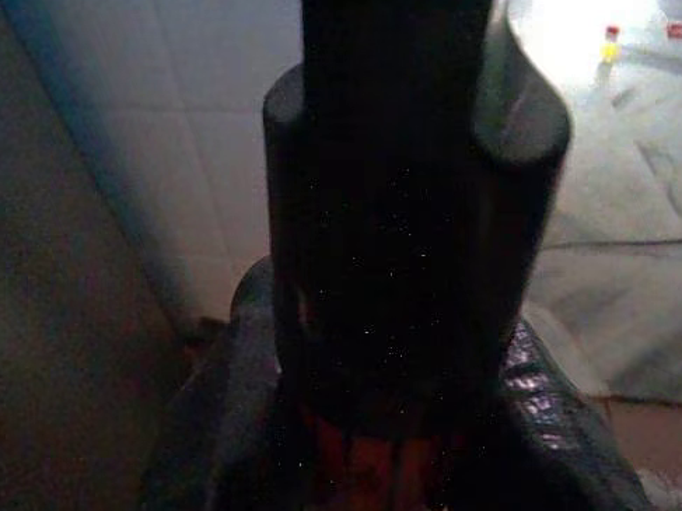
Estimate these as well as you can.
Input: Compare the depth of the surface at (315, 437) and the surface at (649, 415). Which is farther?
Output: The surface at (649, 415).
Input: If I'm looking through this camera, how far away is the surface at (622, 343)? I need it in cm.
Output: 92.3 cm.
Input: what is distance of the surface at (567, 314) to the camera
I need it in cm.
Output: 96.8 cm.
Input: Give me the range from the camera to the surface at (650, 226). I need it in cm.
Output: 108.8 cm.
